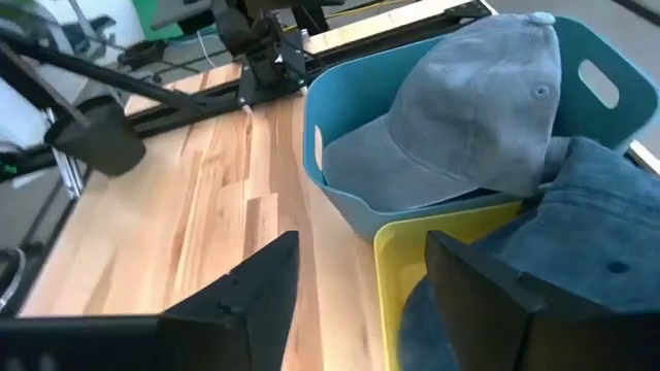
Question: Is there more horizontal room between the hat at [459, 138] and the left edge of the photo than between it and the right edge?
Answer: yes

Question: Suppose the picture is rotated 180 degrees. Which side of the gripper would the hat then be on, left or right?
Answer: left

